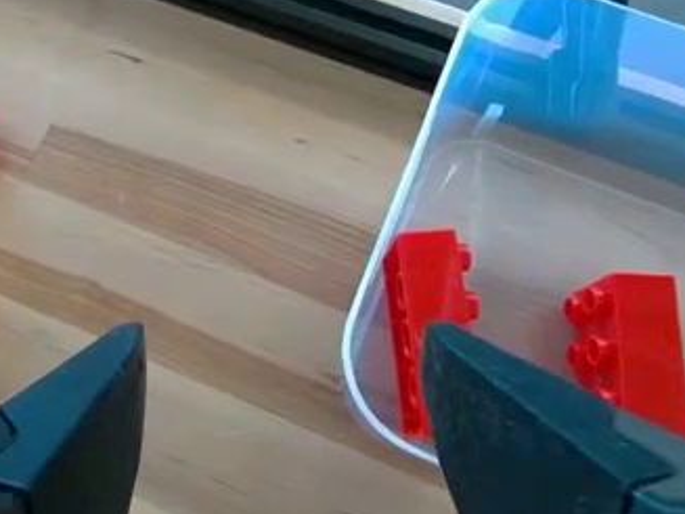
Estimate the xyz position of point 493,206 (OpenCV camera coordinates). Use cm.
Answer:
(5.6, -2.0, 27.3)

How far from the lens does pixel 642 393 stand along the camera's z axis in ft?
0.727

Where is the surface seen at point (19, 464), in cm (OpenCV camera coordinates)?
(-3.0, 1.9, 5.9)

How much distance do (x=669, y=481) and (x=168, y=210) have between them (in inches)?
8.47

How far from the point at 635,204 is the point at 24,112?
24.4cm

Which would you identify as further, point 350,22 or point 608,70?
point 350,22

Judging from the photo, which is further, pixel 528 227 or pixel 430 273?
pixel 528 227

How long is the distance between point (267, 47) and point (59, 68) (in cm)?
8.7

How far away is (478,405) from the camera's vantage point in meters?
0.091

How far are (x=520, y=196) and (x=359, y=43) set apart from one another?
3.39 inches

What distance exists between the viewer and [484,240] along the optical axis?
27.0cm

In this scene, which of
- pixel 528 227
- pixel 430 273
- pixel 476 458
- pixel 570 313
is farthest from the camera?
pixel 528 227

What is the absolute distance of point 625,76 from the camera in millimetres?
237

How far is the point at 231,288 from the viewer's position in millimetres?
250

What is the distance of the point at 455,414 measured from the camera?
0.098 meters

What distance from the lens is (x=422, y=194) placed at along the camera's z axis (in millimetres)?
270

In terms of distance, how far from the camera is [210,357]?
24.2 cm
